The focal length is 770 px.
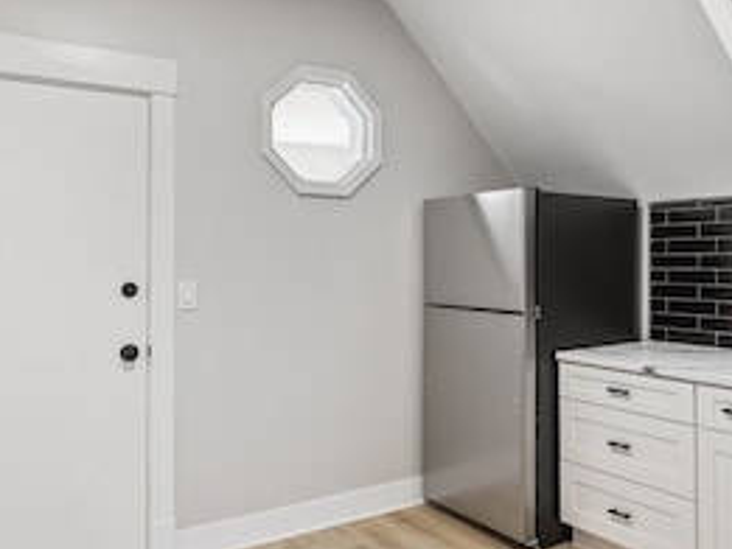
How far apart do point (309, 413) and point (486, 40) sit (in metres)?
1.92

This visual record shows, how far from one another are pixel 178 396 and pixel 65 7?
157 cm

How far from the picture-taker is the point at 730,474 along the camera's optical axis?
2.48 m

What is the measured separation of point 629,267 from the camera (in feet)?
11.9

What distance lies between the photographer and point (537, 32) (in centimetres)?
328

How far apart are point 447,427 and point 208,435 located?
108 centimetres

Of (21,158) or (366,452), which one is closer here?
(21,158)

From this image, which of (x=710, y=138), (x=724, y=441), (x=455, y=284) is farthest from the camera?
(x=455, y=284)

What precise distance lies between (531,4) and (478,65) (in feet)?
1.89

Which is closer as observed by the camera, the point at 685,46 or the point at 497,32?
the point at 685,46

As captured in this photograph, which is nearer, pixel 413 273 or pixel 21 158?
pixel 21 158

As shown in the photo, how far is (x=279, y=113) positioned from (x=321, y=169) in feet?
1.02

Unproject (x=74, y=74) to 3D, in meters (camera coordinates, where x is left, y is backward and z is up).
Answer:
(1.05, -3.16, 0.75)

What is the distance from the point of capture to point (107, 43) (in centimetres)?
326

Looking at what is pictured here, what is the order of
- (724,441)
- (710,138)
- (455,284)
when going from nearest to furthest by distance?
(724,441) → (710,138) → (455,284)

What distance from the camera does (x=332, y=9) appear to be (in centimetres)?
371

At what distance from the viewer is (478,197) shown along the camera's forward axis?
3.49 meters

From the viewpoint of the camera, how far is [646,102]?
316cm

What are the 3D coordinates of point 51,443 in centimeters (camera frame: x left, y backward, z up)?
(113, -317, -64)

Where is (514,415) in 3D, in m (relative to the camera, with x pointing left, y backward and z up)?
(-0.66, -3.29, -0.62)

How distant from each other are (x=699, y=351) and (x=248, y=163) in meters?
2.17

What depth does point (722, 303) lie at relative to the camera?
3.27m

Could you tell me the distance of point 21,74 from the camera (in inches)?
121
